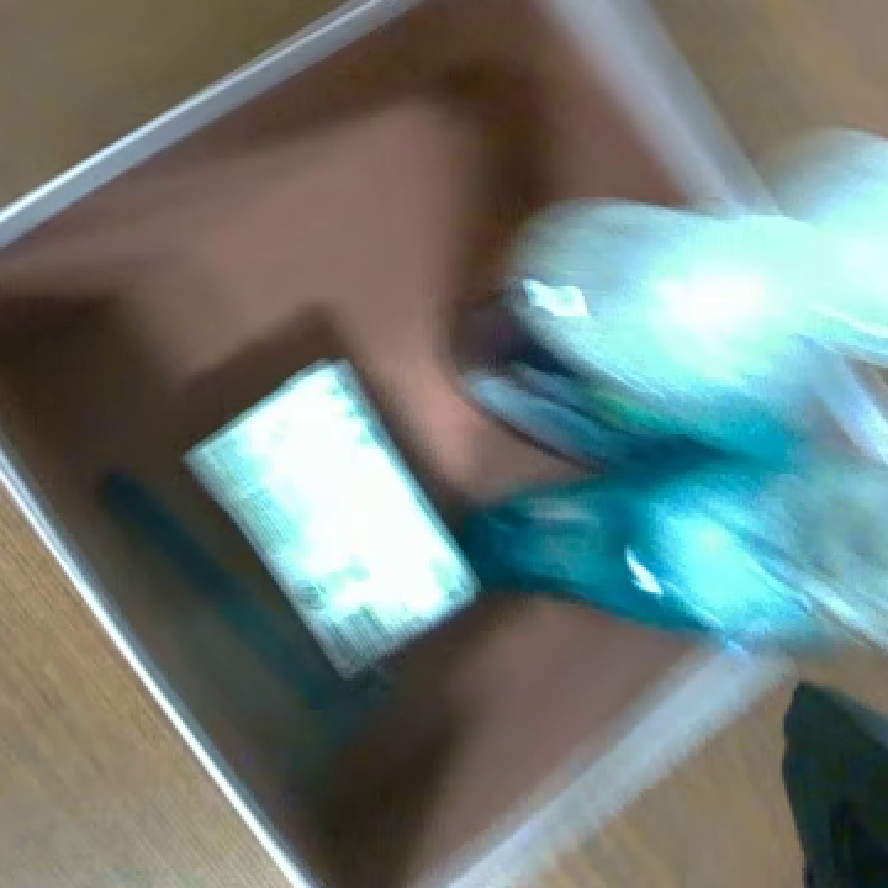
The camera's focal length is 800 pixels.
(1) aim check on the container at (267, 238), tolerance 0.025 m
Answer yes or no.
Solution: no
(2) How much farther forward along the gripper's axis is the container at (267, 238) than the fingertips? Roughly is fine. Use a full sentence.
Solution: Projected onto the approach axis, the distance from the fingertips to the container at (267, 238) comes to 0.22 m.
